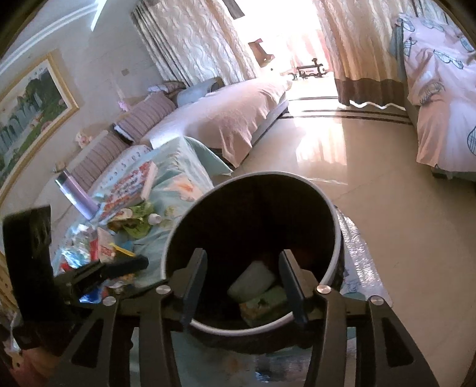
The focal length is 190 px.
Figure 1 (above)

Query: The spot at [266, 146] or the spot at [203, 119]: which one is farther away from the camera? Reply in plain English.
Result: Of the spot at [266, 146] and the spot at [203, 119], the more remote from the camera is the spot at [266, 146].
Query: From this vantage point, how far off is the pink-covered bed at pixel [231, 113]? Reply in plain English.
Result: The camera sees the pink-covered bed at pixel [231, 113] at a depth of 109.9 centimetres.
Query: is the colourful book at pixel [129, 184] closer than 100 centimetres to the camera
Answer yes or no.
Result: Yes.
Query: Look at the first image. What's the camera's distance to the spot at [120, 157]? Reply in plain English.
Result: Seen from the camera, the spot at [120, 157] lies at a depth of 154.8 centimetres.
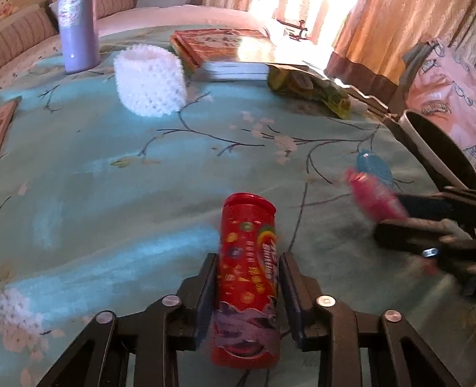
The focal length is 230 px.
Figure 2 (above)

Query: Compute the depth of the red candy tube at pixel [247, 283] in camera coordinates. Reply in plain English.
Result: In this image, the depth of the red candy tube at pixel [247, 283] is roughly 9.3 centimetres.
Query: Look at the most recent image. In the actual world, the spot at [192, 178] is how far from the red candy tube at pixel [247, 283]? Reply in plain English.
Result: Going straight from the spot at [192, 178] to the red candy tube at pixel [247, 283] covers 9.0 centimetres.
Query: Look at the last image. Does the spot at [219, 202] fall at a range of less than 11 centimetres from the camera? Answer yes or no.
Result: No.
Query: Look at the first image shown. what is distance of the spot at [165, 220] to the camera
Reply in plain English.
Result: Measured from the camera, the spot at [165, 220] is 29.8 centimetres away.
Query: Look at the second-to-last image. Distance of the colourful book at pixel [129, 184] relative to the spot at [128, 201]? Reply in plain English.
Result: The estimated distance from the colourful book at pixel [129, 184] to the spot at [128, 201] is 9.4 centimetres.
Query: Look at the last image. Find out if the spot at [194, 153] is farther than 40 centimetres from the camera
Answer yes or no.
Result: No.
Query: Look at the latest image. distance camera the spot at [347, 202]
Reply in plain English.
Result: By my estimate, the spot at [347, 202] is 16.8 centimetres from the camera.
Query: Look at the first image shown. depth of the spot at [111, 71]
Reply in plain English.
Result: Along the camera's viewing axis, the spot at [111, 71] is 168.8 centimetres out.
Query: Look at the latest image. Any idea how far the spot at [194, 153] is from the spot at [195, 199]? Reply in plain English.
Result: The spot at [194, 153] and the spot at [195, 199] sit about 4.4 centimetres from each other.
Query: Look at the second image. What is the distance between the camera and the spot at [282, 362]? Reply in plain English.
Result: From the lens, the spot at [282, 362] is about 9.4 centimetres away.
